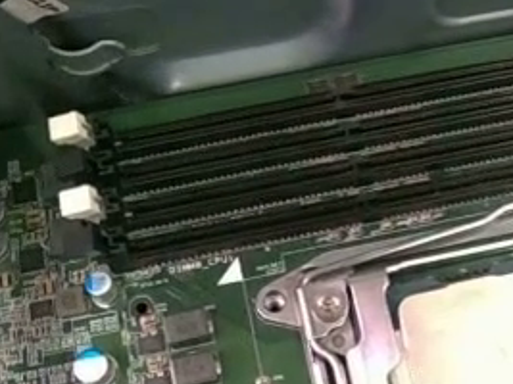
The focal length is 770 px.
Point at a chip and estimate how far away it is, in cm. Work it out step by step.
Position in the image: (196, 369)
Edges: (174, 373), (219, 364)
Size in the image = sqrt((219 - 174)^2 + (373 - 364)^2) = 46 px
Physical size ≈ 1.1 cm
Distance = focal length * physical size / size in the image = 770 * 1.1 / 46 = 18.4 cm
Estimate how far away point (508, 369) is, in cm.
17.6
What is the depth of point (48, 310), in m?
0.186
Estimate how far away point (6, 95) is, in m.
0.192
